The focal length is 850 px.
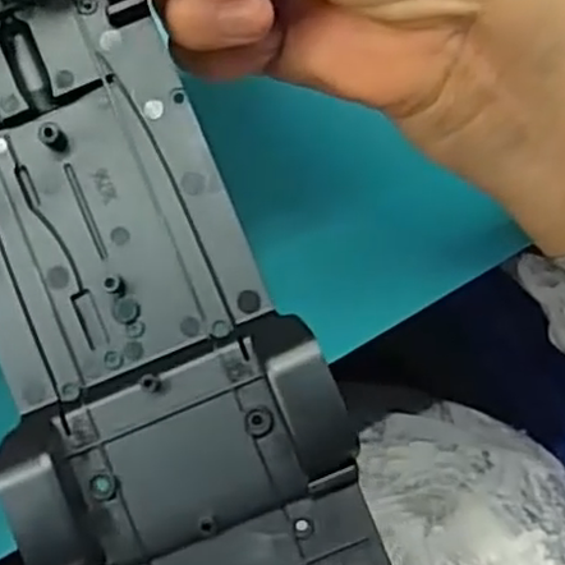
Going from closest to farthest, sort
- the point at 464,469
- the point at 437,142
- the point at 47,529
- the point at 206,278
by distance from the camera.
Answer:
the point at 47,529
the point at 206,278
the point at 437,142
the point at 464,469

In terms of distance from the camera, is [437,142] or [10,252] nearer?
[10,252]

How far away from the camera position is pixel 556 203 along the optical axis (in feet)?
0.871

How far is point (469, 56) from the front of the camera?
0.225m

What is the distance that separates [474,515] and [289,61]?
0.528 feet

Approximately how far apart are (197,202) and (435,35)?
0.074m

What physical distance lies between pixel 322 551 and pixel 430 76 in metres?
0.125

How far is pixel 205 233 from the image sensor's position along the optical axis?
0.212 m

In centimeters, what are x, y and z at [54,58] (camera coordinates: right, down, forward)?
(-5.8, -5.7, 21.6)

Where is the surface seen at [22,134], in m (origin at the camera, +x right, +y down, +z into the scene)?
(-0.066, -0.037, 0.215)

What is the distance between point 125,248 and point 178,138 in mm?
30

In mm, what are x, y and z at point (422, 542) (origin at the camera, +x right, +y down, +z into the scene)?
(45, 84, 275)

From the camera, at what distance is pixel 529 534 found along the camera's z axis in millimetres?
274

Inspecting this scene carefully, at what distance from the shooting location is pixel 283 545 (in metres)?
0.201

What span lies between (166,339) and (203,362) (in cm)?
1.2

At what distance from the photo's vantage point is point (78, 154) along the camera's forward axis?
0.702ft

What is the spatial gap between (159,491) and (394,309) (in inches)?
5.92

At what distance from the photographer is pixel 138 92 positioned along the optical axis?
214mm

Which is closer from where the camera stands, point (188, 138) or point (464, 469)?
point (188, 138)

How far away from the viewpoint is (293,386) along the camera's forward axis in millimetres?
193

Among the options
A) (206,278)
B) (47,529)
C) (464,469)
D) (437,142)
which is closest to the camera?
(47,529)

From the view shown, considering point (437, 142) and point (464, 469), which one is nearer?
point (437, 142)

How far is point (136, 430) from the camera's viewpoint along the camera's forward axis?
204mm
